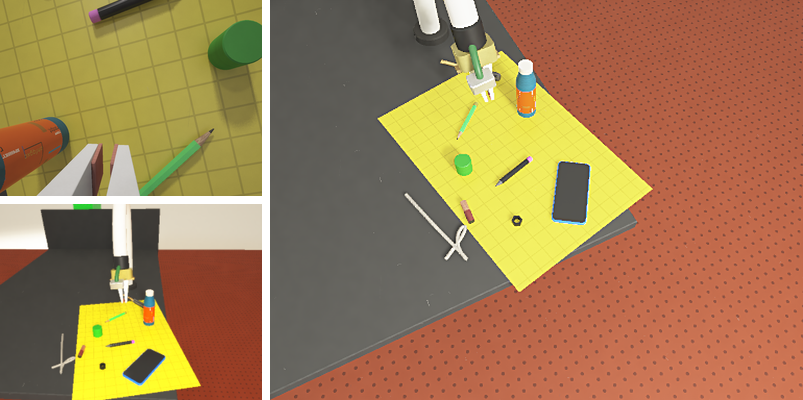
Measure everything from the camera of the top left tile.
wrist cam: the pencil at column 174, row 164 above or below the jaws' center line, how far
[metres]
down: 0.061

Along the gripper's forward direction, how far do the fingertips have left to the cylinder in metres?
0.074

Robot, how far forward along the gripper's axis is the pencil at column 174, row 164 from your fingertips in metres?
0.077

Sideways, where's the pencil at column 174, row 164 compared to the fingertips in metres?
right: 0.052

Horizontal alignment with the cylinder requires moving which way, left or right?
right

